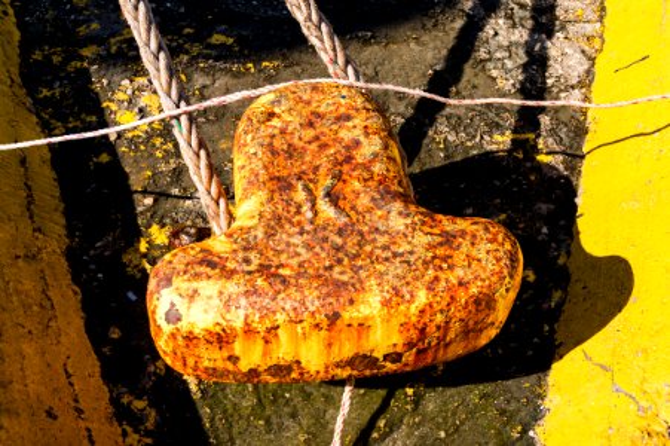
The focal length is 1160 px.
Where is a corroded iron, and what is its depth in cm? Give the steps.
Position in the image: (329, 256)
Edges: (153, 271), (516, 241)
Span in the image = √((516 − 153)² + (271 − 241)²) = 364 px
True span ≈ 44.0 cm
Distance = focal length × true span ÷ span in the image = 1160 × 44.0 ÷ 364 = 140.2 cm
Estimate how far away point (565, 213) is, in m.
1.828
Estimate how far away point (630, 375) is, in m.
1.545
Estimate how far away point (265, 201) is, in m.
1.451
